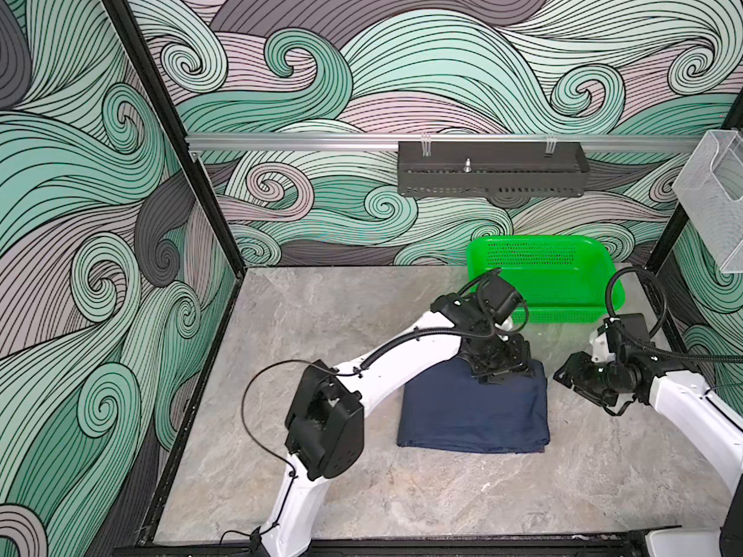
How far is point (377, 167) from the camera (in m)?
1.05
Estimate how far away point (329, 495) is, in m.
0.84
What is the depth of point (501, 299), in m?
0.69
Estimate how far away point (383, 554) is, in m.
0.78
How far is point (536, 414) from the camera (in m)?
0.89
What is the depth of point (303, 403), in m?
0.54
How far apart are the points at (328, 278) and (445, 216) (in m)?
0.38
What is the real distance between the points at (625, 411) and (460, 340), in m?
0.30
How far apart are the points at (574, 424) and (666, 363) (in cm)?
37.2
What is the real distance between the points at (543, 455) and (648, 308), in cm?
53.7
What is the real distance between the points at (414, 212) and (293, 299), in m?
0.40
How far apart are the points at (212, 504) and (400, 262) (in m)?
0.76
